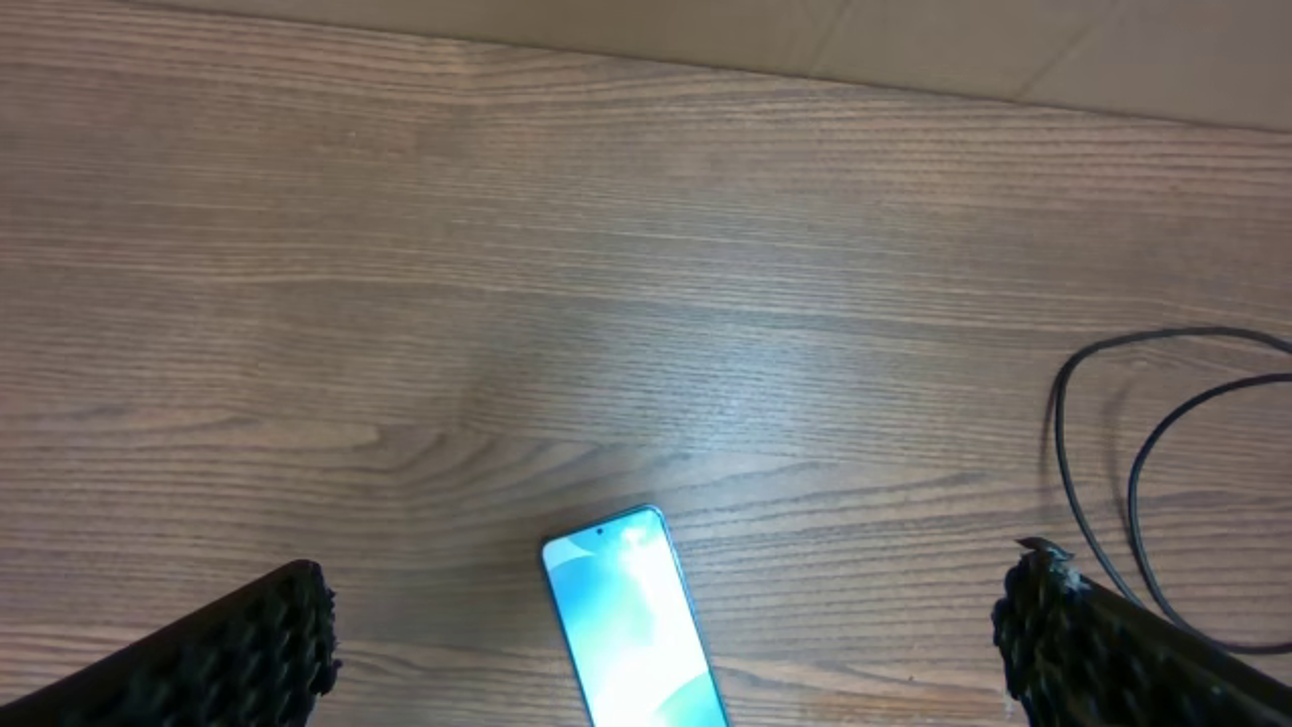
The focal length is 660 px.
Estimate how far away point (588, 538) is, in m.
0.385
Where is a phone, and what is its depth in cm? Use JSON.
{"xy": [632, 629], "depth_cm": 38.1}
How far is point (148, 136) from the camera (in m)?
0.402
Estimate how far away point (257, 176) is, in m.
0.405
